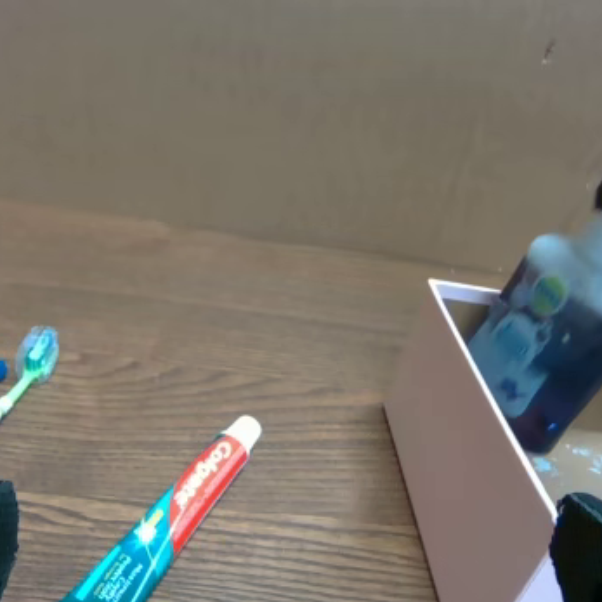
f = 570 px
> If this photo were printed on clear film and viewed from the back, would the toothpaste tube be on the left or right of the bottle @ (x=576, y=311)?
right
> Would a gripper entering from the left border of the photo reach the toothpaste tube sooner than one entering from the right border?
yes
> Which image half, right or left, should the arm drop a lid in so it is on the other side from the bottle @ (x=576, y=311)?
left
